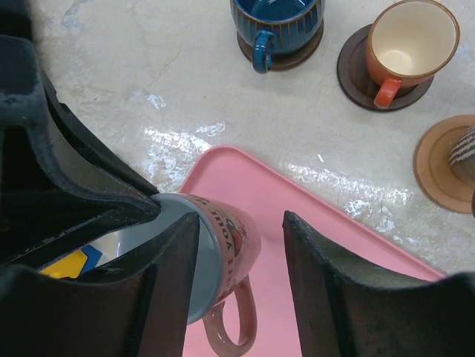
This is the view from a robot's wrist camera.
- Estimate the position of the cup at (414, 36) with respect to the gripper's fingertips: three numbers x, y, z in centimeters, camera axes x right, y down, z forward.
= (13.5, -13.2, 7.5)
